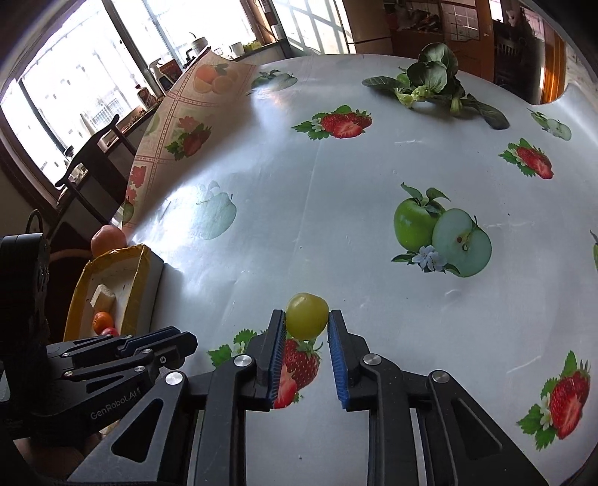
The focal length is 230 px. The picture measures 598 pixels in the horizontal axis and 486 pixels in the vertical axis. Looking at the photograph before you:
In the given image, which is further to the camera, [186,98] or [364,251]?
[186,98]

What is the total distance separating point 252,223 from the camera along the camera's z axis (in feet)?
0.746

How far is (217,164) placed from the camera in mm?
283

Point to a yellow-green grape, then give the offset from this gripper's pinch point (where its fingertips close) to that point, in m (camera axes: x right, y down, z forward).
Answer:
[307,316], offset (0.000, -0.007, -0.017)

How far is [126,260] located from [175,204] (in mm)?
109

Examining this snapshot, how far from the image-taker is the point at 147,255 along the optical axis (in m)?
0.220

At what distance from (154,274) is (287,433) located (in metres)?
0.219

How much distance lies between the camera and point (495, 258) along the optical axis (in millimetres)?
141

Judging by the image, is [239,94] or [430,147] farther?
[239,94]

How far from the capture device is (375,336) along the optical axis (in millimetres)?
149

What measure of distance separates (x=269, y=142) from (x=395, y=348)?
0.262 meters

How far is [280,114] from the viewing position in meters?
0.276

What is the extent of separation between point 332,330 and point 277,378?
0.034m

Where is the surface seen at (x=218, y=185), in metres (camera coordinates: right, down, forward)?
(-0.110, -0.091, 0.267)

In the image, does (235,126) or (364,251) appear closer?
(364,251)

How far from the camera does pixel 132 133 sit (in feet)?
2.600

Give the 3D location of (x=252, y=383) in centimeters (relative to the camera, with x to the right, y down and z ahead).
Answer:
(-1.8, 4.4, 7.0)

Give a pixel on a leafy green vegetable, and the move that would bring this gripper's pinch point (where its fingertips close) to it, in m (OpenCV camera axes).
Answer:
[433, 86], offset (0.171, -0.266, 0.079)

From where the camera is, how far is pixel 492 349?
0.369 ft
